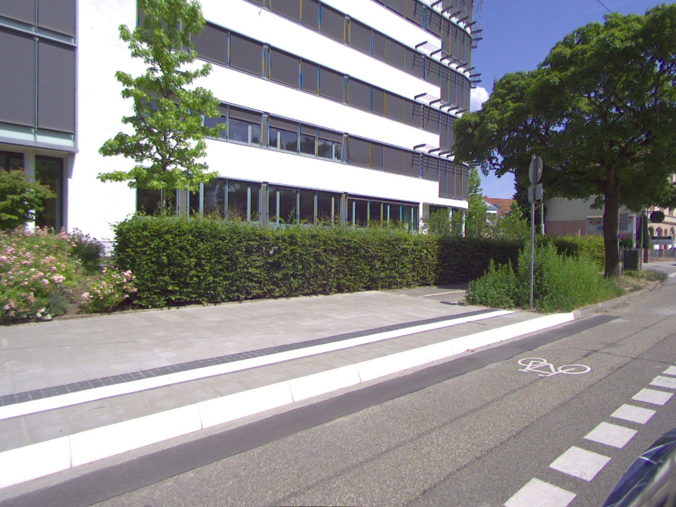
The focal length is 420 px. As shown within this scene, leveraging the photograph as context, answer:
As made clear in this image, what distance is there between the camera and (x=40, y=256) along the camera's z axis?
8.39 metres

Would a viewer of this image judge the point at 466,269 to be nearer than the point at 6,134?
No

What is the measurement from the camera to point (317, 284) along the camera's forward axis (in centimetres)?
1114

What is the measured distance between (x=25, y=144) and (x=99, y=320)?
9069 millimetres

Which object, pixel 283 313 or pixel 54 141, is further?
pixel 54 141

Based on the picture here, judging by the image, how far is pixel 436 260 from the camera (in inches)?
576

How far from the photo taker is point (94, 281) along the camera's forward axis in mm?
7868

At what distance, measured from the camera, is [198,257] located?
28.8ft

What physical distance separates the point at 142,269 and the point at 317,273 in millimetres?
4545

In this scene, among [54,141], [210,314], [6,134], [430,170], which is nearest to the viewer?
[210,314]

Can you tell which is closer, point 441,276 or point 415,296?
point 415,296

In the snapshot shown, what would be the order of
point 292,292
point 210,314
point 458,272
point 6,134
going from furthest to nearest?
1. point 458,272
2. point 6,134
3. point 292,292
4. point 210,314

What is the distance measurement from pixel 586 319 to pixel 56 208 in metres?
16.6

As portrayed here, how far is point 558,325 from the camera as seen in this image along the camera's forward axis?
877 cm

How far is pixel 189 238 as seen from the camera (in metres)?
8.55

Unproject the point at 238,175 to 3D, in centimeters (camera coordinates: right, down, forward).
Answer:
(-438, -329, 1820)

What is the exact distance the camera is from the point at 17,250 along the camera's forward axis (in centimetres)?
821

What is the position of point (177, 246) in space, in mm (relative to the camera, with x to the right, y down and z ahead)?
(-3307, -142, 8485)

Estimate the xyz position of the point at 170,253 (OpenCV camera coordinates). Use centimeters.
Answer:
(-339, -1, 830)

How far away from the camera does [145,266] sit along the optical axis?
8031 mm

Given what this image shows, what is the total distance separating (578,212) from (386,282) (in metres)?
57.7

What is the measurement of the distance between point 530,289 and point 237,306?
21.8ft

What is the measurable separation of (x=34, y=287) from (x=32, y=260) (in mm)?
1643
